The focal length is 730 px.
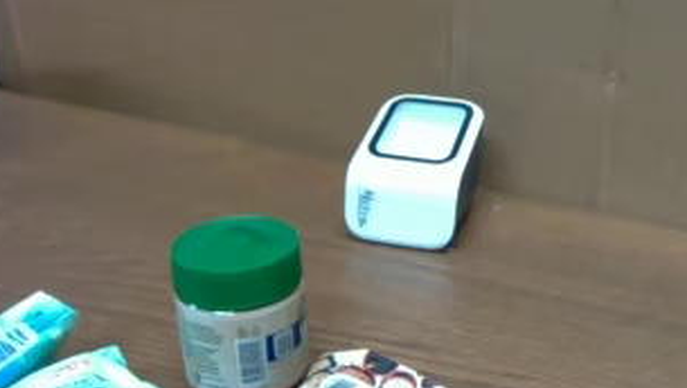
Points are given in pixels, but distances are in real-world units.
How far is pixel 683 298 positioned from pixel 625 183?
0.147 m

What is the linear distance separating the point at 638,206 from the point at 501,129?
0.462 feet

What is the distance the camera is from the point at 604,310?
470mm

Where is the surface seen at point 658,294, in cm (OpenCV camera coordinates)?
(22.2, 7.1, 48.4)

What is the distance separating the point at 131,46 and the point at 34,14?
0.163 meters

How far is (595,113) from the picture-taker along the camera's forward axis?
59.6cm

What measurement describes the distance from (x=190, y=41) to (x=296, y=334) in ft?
1.702

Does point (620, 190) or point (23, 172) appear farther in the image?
point (23, 172)

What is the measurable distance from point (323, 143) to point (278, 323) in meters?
0.409

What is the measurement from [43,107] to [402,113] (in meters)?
0.522

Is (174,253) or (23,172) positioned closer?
(174,253)

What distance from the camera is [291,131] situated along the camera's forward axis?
2.626ft

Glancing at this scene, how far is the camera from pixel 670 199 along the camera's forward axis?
581mm

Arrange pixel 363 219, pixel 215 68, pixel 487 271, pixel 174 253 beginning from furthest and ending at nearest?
pixel 215 68
pixel 363 219
pixel 487 271
pixel 174 253

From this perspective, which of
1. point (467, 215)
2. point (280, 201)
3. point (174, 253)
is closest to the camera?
point (174, 253)

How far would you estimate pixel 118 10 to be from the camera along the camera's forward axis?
893 millimetres

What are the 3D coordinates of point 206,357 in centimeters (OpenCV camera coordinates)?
(-6.8, 8.4, 39.3)

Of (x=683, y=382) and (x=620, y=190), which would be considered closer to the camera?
(x=683, y=382)

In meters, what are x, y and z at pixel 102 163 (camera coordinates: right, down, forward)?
(-0.226, -0.028, 0.761)

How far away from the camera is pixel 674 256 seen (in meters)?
0.536

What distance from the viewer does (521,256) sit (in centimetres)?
54.9

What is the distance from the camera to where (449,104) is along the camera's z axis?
0.613 meters

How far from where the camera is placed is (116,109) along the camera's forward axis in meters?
0.955
